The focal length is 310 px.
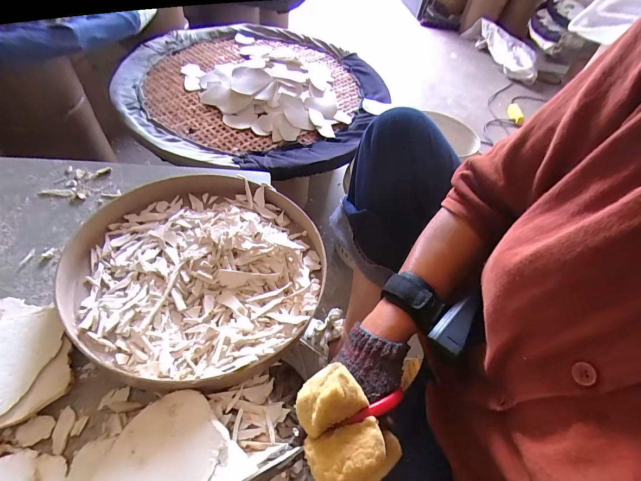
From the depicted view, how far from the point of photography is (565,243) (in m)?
0.186

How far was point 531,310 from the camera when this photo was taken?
20.3 cm

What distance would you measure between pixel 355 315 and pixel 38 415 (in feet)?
1.191

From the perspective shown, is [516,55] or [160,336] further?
[516,55]

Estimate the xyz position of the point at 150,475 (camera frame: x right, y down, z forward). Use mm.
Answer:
(-145, 200, 264)

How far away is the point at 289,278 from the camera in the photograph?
0.411 metres

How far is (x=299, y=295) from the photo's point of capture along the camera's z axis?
39.1 cm

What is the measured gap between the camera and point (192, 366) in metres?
0.329

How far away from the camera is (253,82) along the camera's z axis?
36.45 inches

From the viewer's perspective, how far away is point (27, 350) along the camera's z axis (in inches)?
12.27

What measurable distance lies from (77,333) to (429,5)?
7.394 feet

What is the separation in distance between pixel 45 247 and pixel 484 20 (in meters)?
2.430

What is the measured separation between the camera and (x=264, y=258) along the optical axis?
40.7 centimetres

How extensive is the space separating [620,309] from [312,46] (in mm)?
1223

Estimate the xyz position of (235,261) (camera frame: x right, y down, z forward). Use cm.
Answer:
(-10.9, 2.8, 39.8)

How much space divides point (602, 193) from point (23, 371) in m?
0.497

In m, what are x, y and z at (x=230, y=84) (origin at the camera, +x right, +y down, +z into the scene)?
(-0.281, -0.485, 0.967)

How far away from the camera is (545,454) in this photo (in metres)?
0.187

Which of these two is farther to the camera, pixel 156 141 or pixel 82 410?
pixel 156 141

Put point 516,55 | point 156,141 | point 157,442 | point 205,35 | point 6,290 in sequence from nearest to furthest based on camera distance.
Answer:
point 157,442
point 6,290
point 156,141
point 205,35
point 516,55

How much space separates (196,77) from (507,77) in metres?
1.680

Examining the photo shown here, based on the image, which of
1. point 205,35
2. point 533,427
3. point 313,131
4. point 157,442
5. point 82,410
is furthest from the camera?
point 205,35
